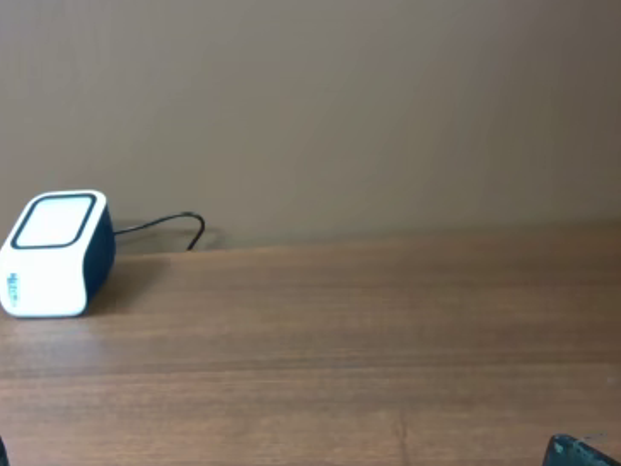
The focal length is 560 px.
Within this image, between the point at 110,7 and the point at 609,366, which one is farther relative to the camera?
the point at 110,7

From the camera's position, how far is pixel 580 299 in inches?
19.50

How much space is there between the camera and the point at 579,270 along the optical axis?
0.545 meters

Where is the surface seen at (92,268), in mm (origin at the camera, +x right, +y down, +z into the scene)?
(-212, 35, 525)

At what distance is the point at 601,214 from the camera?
2.118 ft

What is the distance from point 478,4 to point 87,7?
0.387m

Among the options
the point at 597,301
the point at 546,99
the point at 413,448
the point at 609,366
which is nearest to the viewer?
the point at 413,448

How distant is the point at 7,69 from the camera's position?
57.1cm

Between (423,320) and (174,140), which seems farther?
(174,140)

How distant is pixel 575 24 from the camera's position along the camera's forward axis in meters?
0.570

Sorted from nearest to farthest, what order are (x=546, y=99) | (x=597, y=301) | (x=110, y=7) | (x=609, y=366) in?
1. (x=609, y=366)
2. (x=597, y=301)
3. (x=110, y=7)
4. (x=546, y=99)

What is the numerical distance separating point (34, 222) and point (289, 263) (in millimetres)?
263

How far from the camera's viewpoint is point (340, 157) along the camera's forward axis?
0.615 meters

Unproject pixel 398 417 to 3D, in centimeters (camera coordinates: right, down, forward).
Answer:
(5.8, 12.4, 37.0)

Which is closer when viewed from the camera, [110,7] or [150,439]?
[150,439]

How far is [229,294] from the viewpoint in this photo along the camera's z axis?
0.538 metres

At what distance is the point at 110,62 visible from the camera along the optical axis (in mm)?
571

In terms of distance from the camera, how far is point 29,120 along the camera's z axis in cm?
59.2

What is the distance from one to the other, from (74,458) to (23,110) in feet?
1.324

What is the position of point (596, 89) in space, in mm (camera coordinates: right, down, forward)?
(293, -147, 594)

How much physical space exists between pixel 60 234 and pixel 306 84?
0.954 feet

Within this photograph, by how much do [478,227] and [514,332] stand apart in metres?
0.214

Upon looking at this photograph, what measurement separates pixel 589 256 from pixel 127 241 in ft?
1.641
